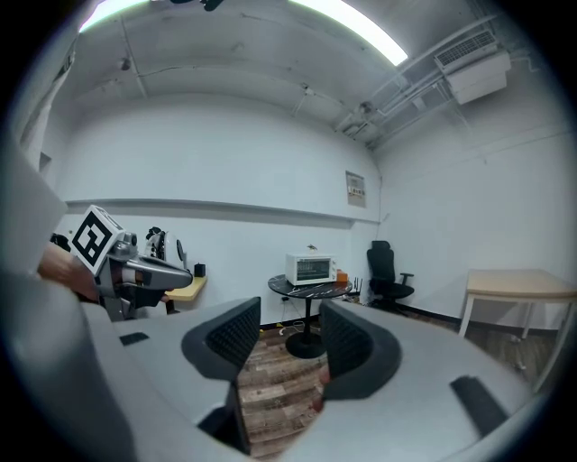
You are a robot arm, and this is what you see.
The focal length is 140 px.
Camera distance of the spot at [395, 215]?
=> 1.96 m
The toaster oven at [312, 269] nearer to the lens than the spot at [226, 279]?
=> yes
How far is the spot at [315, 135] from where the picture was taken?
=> 1.76 m
